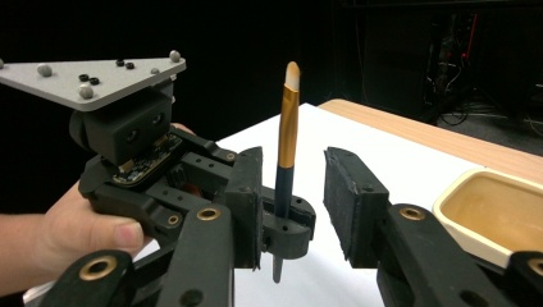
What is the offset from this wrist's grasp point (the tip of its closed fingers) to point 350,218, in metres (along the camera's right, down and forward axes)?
(0.013, 0.011, -0.037)

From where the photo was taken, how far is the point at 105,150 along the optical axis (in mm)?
145

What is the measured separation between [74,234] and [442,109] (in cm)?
201.6

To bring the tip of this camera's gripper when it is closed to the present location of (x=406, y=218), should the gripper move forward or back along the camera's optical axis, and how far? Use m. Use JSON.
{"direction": "back", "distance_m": 0.045}

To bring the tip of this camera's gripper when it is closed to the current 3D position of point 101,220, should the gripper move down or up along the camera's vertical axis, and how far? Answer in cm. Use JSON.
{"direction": "down", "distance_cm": 3.1}

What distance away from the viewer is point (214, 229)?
0.063 metres

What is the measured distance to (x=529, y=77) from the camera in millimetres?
1491

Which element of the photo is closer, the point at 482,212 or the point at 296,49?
the point at 482,212

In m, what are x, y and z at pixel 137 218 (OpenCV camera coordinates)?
(-0.071, 0.035, 0.148)

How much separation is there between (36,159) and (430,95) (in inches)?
77.89

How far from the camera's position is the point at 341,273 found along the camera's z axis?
29.8 cm

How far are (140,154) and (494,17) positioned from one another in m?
2.151

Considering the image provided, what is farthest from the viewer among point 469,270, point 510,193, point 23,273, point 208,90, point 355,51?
point 355,51

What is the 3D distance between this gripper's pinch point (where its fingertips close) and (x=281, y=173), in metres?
0.012

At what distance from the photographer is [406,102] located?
162.5 cm

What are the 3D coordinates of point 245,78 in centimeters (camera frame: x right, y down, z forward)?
(-10.2, -29.6, 110.8)

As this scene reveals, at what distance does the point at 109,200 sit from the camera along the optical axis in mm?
148

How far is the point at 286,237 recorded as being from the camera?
131 mm

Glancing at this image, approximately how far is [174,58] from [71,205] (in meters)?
0.112

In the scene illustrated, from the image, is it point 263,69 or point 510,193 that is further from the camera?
point 263,69

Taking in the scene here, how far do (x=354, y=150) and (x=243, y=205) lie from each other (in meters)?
0.445

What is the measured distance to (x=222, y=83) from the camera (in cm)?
104.8

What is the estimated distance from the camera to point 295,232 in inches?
5.15

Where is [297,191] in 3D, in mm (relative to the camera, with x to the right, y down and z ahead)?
(40, 58, 422)

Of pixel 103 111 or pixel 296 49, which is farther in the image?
pixel 296 49

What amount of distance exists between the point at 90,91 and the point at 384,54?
1.678 meters

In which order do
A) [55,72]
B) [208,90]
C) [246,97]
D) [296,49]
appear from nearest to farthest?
[55,72]
[208,90]
[246,97]
[296,49]
